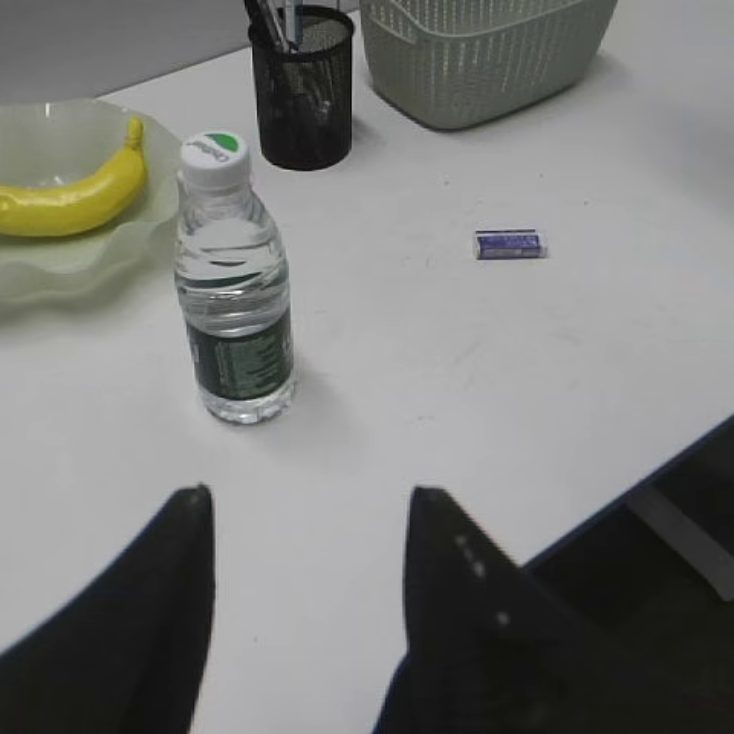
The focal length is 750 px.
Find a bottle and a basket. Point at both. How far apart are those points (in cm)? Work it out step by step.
Bottle: at (231, 260), depth ≈ 35.3 cm
Basket: at (454, 61), depth ≈ 58.2 cm
Offset across the image ≈ 23.4 cm
Depth offset = 58.2 − 35.3 = 22.9 cm
Total distance = √(offset across the image² + depth offset²) = √(23.4² + 22.9²) = 32.7 cm
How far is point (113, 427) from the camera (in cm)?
44.0
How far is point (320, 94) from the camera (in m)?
0.57
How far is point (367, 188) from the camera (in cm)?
59.0
